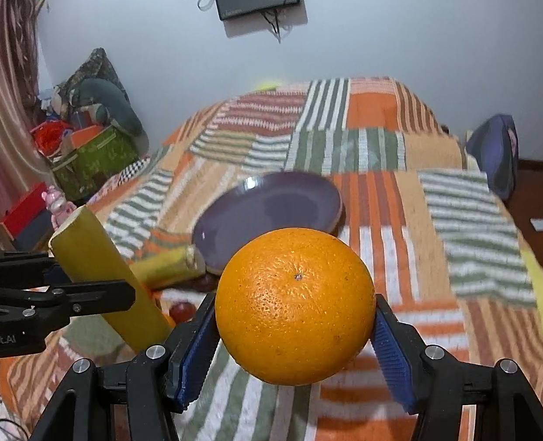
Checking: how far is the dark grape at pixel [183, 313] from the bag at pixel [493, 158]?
approx. 1.369 m
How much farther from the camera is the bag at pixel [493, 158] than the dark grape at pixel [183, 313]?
approx. 0.695 m
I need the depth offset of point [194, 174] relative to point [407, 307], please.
approx. 0.270 m
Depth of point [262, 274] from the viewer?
approx. 0.090 m
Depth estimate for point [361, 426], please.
approx. 0.133 m
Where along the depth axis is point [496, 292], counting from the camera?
approx. 0.179 m
